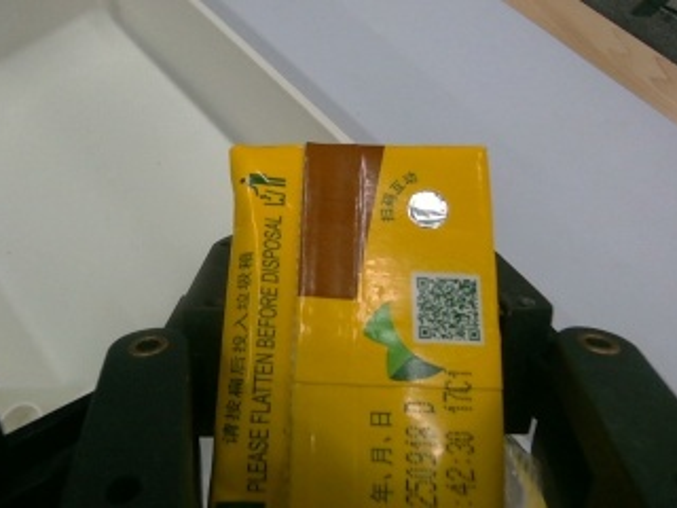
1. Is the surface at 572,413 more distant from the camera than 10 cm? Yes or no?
No
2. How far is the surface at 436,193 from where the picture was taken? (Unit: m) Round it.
~0.08 m
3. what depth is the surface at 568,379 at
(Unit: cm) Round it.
~7 cm
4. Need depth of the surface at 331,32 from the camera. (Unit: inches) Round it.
~14 in
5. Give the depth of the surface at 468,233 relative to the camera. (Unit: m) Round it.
~0.08 m
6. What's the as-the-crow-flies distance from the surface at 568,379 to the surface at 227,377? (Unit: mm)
~51 mm
